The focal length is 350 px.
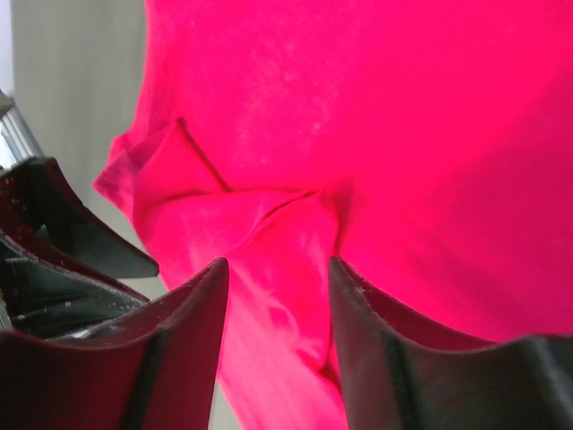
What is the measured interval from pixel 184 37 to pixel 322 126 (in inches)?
4.82

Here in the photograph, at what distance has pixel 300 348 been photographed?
198mm

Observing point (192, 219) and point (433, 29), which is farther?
point (192, 219)

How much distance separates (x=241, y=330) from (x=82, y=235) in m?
0.144

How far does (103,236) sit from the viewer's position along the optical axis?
274mm

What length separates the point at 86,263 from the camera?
11.08 inches

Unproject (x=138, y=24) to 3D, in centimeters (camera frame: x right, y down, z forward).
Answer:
(-11.5, -15.0, 26.9)

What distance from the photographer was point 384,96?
148 millimetres

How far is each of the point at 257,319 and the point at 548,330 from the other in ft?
0.517

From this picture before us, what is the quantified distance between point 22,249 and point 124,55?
181 millimetres

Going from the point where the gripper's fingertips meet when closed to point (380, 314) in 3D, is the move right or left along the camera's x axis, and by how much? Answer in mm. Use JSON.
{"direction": "right", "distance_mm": 27}

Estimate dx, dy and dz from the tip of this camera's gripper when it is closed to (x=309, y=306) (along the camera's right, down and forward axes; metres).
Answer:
(0.016, 0.029, 0.044)

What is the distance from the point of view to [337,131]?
0.541ft

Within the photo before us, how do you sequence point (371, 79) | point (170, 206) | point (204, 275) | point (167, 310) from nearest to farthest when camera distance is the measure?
1. point (167, 310)
2. point (204, 275)
3. point (371, 79)
4. point (170, 206)

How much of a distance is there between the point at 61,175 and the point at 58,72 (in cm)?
21.3

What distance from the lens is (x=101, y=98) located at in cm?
34.0

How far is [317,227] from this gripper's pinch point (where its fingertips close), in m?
0.041

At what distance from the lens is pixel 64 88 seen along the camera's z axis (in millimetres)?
400

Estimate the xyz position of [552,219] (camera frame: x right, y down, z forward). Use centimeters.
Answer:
(9.1, 0.1, 11.9)

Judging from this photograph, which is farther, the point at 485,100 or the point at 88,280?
the point at 88,280

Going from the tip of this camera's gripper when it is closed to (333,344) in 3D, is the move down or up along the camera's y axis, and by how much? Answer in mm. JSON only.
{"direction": "down", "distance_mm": 50}

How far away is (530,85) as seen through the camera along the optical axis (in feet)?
0.378

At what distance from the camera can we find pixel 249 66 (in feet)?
0.634

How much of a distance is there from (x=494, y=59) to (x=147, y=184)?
233mm

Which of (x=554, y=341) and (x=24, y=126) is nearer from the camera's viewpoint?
(x=554, y=341)

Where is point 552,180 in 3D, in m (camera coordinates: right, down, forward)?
(0.090, -0.013, 0.117)

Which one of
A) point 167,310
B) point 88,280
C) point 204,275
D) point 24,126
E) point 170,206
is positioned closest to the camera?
point 167,310
